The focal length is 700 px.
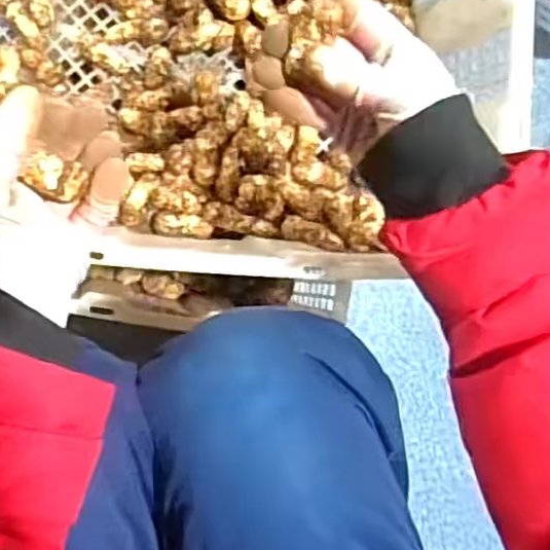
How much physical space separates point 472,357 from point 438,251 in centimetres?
6.5

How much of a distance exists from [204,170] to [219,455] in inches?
12.46

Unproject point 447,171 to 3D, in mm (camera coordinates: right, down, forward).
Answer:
(92, -56, 390)

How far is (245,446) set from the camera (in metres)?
0.363

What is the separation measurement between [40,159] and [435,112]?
0.710 ft

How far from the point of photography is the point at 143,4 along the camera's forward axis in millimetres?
615

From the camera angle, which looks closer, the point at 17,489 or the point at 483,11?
the point at 17,489

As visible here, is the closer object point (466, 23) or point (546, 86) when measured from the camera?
point (466, 23)

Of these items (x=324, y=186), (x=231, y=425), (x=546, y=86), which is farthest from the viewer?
(x=546, y=86)

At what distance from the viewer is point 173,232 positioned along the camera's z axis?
629 mm

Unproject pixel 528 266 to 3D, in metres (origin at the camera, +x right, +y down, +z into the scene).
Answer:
(0.131, -0.005, 0.387)

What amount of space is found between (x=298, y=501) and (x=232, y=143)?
0.368 m

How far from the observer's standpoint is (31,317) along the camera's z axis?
0.313 meters

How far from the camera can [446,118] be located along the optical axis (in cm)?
39.5

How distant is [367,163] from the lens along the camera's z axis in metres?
0.424

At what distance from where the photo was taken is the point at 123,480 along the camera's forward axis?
0.379m

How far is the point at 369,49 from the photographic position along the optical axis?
16.37 inches

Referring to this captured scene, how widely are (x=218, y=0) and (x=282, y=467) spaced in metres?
0.432

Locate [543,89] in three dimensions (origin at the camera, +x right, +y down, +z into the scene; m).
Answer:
(0.322, -0.226, 0.891)

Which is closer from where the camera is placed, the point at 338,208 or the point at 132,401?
the point at 132,401

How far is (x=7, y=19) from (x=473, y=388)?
495 mm

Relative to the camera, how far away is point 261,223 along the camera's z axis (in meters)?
0.634

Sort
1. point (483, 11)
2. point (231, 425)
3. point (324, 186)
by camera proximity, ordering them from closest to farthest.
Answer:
point (231, 425) → point (483, 11) → point (324, 186)
